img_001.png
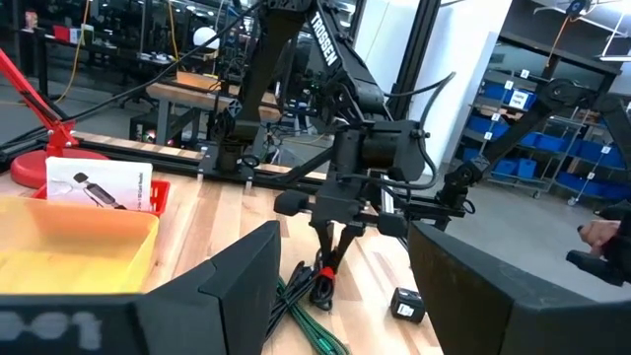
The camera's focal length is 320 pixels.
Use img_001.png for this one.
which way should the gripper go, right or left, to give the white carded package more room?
right
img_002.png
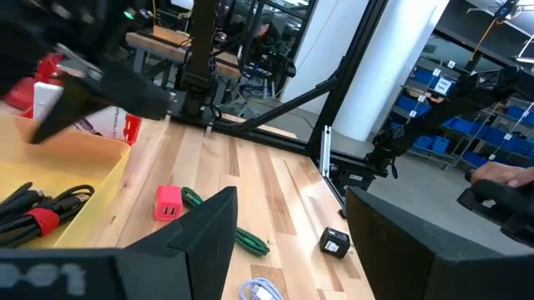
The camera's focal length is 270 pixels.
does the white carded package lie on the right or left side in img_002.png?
left
